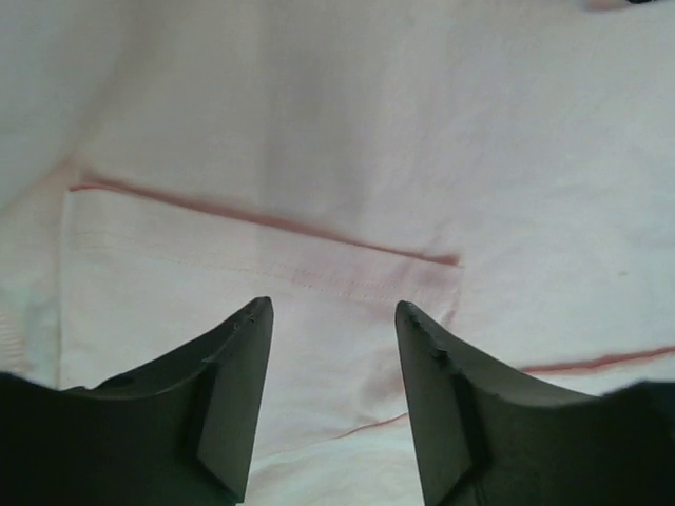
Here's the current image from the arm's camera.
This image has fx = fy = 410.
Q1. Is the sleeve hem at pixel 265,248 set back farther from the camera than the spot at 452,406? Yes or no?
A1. Yes.

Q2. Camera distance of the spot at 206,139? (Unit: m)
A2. ~0.164 m.

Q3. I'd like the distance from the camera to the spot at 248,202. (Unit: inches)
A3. ~7.0 in.

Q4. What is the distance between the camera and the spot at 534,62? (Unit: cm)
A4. ~17.0 cm.

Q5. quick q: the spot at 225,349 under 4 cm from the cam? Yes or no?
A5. No.

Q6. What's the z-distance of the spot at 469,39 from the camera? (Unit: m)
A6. ~0.163 m.

